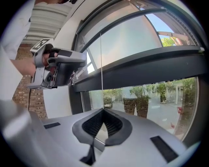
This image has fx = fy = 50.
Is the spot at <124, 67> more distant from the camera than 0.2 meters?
no
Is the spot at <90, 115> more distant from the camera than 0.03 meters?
yes
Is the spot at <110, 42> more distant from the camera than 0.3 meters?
yes
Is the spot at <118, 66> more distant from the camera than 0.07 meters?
yes
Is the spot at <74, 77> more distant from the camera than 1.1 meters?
no
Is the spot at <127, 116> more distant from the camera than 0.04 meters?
yes
